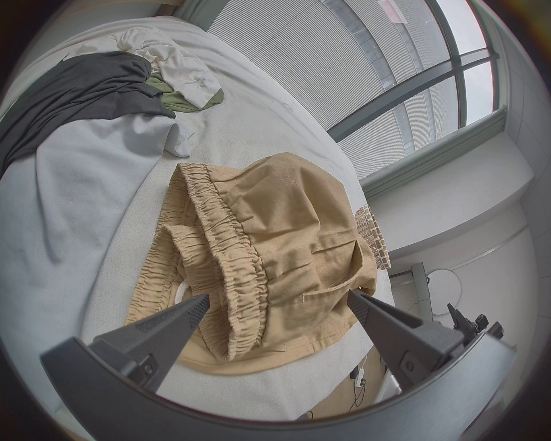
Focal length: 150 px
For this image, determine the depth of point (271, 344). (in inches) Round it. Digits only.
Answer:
4
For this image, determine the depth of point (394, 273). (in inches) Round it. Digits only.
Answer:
72
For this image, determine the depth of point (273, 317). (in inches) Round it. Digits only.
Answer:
4
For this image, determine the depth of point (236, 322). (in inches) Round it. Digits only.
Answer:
3
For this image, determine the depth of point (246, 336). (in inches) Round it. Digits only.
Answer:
4
